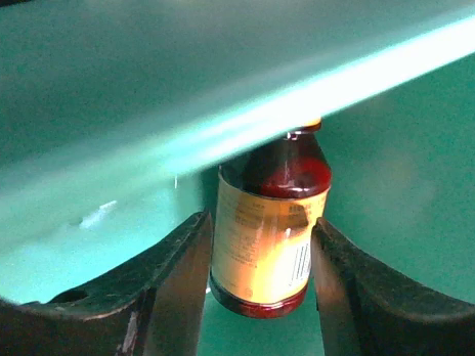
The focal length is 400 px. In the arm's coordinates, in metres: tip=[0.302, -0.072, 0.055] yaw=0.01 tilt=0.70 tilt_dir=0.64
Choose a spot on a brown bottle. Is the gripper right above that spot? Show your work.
Brown bottle: at (274, 187)
Where the gripper would land: (249, 216)
Offset right in the picture ≈ 0.007 m
Offset up in the picture ≈ 0.013 m
Picture right, in the arm's axes = (cos(yaw), sin(yaw)) = (cos(0.01), sin(0.01)) = (1.000, 0.010)
Picture up, in the arm's axes = (-sin(yaw), cos(yaw)) = (-0.010, 1.000)
Move = offset right × picture right + offset up × picture up = 0.007 × (1.000, 0.010) + 0.013 × (-0.010, 1.000) = (0.007, 0.013) m
Goal = tip + move = (0.302, -0.072) + (0.007, 0.013) = (0.309, -0.059) m
Length of the move = √(0.007² + 0.013²) = 0.015 m
Lined up (within 0.02 m)? 0.015 < 0.02, so yes
